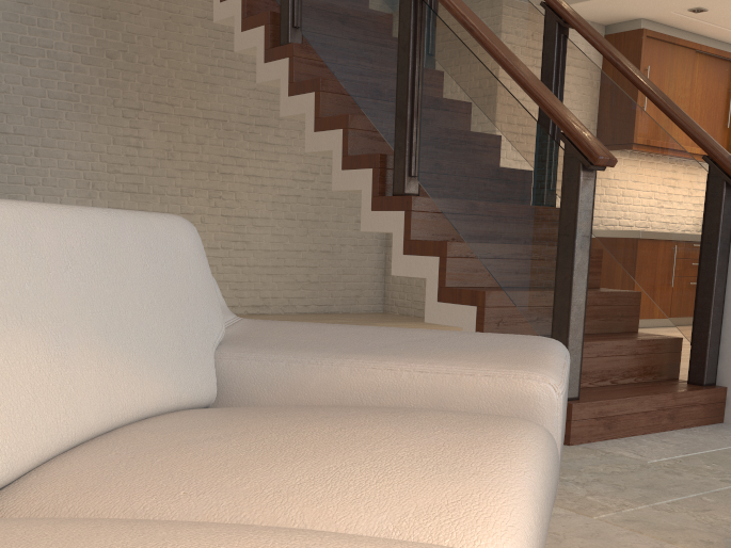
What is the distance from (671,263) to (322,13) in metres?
2.08

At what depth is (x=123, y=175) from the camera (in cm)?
808

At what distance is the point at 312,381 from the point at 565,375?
1.65ft

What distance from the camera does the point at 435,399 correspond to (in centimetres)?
178

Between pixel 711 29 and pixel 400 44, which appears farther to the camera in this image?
pixel 711 29

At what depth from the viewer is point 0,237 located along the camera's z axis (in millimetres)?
1337

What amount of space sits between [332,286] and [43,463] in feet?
26.4

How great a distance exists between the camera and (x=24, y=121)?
25.0 ft

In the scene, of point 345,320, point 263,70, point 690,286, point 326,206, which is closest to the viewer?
point 690,286

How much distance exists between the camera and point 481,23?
3.91 meters

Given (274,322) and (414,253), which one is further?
(414,253)

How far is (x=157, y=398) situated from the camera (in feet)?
5.28

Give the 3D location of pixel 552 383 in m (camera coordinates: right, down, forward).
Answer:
(0.35, 0.21, 1.74)

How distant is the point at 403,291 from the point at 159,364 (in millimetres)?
7838

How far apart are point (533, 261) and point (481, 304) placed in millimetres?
291

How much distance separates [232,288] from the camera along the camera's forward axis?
869 cm

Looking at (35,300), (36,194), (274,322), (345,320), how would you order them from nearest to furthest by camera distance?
(35,300) < (274,322) < (36,194) < (345,320)

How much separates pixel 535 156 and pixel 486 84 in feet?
1.35

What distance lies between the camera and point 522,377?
175 cm

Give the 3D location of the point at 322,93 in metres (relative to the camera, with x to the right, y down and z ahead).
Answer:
(-0.20, -0.86, 4.75)

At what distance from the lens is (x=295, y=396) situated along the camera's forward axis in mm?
1845

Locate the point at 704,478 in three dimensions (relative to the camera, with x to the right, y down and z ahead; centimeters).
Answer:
(111, 66, 293)

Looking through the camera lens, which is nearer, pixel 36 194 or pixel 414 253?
pixel 414 253
